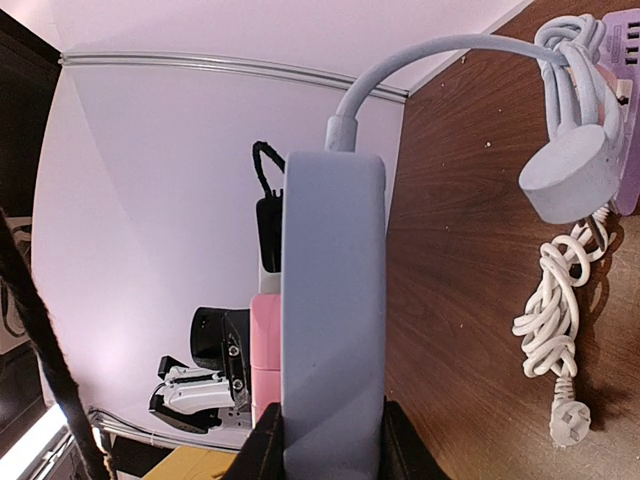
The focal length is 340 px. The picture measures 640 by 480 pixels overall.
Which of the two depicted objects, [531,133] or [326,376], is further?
[531,133]

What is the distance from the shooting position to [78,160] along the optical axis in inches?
27.40

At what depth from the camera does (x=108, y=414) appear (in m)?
0.764

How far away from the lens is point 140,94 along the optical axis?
706 millimetres

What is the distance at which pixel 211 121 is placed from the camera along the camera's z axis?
739mm

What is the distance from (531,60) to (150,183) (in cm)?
78.5

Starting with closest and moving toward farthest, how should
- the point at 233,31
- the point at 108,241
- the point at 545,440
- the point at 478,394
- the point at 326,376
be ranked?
1. the point at 326,376
2. the point at 545,440
3. the point at 478,394
4. the point at 233,31
5. the point at 108,241

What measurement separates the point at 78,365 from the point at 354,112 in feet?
3.359

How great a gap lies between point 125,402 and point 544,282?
100.5 centimetres

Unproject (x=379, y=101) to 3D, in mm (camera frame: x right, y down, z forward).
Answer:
(131, -328, 766)

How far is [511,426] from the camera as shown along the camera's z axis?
26.8 centimetres

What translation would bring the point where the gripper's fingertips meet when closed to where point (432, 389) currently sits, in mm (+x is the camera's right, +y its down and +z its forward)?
(154, 165, 349)

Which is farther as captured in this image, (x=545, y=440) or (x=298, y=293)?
(x=545, y=440)

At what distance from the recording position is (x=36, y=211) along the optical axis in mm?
686

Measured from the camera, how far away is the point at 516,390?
10.91 inches

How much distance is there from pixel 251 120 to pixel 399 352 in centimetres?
59.7

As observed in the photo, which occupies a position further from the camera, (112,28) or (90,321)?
(90,321)

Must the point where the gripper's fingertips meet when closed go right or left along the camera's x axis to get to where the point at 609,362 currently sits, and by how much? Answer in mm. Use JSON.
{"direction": "right", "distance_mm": 213}

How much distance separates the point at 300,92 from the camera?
76.2 centimetres

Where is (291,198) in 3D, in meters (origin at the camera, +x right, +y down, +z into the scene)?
(-0.009, -0.010, 0.088)

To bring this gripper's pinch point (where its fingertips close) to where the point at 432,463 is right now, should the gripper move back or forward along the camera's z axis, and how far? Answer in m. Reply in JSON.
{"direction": "back", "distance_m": 0.033}

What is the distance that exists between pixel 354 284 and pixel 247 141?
736mm

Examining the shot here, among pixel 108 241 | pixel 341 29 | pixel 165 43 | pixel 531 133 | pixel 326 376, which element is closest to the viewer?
pixel 326 376

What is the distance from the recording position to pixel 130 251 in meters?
0.738

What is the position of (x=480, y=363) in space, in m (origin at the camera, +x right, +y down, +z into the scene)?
(0.180, 0.145, 0.347)

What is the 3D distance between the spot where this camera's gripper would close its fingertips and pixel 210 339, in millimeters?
220

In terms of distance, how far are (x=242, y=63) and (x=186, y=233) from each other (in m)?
0.426
